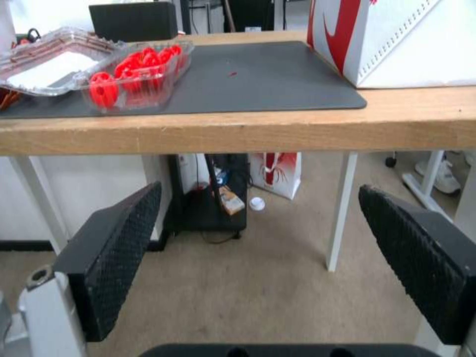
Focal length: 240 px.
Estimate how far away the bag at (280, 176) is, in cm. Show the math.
Actual span ≈ 31.0 cm
Opposite edges: (251, 176), (300, 176)
Apparent span = 300 − 251 = 49 px
Distance from the camera = focal length × actual span ÷ apparent span = 240 × 31.0 ÷ 49 = 151.8 cm
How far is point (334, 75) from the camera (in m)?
0.33
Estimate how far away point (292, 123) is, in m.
0.22
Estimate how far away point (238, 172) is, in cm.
153.4
